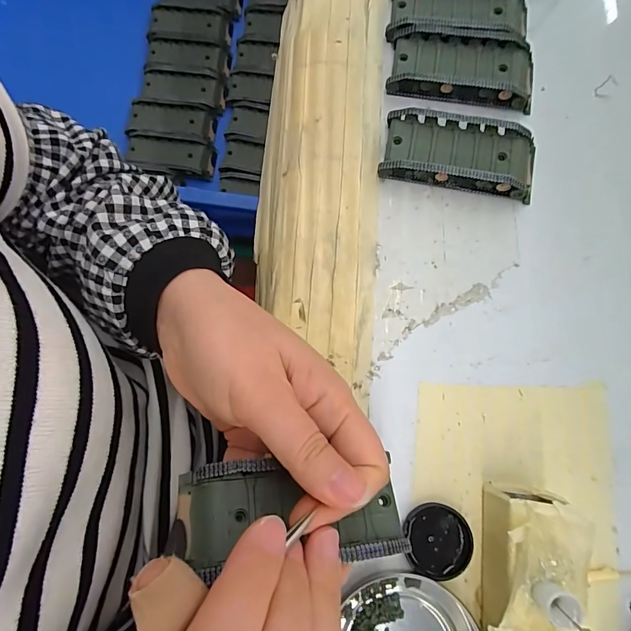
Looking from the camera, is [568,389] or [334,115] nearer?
[568,389]

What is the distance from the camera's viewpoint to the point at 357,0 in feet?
0.957

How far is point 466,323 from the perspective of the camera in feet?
0.799

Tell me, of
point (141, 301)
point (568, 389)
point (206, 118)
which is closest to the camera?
point (141, 301)

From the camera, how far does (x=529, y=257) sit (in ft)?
0.832

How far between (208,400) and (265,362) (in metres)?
0.029

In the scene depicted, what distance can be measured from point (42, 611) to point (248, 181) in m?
0.387

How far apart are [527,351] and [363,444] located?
0.427 ft

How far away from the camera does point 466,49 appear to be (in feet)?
0.886

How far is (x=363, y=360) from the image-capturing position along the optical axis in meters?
0.239

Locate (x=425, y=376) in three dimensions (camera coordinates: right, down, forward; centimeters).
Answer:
(6.5, 3.6, 23.6)

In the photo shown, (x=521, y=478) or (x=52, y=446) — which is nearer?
(x=52, y=446)

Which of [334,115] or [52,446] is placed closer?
[52,446]

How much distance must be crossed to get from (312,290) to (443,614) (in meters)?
0.186

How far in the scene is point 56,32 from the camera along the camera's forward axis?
59.5cm

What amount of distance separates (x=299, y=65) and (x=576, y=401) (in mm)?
279

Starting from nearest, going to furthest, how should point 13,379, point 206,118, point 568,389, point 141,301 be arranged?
1. point 13,379
2. point 141,301
3. point 568,389
4. point 206,118

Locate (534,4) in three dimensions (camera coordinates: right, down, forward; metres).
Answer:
(0.159, -0.226, 0.292)

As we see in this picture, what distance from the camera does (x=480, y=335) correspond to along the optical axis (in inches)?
9.53

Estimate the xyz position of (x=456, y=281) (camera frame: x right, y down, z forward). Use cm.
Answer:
(8.7, -2.1, 24.9)

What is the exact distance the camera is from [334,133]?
0.863ft

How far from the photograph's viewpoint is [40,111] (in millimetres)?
265

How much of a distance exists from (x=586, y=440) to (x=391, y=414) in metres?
0.109
